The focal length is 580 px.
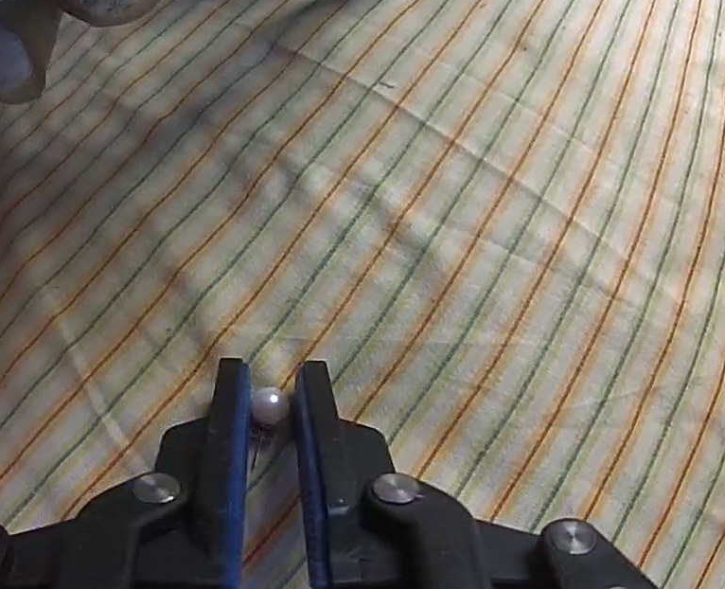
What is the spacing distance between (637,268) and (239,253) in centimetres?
10.3

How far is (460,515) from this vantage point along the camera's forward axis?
0.078 meters

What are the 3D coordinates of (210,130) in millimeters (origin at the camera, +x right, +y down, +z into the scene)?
(-43, -47, 157)

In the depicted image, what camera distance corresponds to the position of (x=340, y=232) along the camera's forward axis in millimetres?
144

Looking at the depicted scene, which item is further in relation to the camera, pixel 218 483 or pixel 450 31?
pixel 450 31

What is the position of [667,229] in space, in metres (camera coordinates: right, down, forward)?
(0.085, -0.015, 0.145)

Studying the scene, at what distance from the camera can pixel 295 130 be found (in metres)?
0.157

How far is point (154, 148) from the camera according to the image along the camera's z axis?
6.10 inches

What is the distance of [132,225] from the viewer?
0.475 feet

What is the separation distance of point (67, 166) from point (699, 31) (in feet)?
0.751

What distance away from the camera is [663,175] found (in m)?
0.153

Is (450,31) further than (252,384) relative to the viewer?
Yes

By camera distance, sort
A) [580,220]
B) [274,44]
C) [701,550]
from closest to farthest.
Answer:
[701,550] → [580,220] → [274,44]

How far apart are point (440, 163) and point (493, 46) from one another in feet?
0.168

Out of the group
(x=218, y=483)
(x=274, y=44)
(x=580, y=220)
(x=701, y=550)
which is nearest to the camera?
(x=218, y=483)

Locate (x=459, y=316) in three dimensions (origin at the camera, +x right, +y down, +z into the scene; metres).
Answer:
(0.023, 0.005, 0.136)

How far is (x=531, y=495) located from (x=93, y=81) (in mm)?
175

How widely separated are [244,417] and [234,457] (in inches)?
0.55

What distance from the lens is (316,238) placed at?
0.144m

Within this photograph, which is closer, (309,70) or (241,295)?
(241,295)

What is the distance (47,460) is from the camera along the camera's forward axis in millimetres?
120

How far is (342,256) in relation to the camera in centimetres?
14.2

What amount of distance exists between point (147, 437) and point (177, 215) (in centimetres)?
5.9
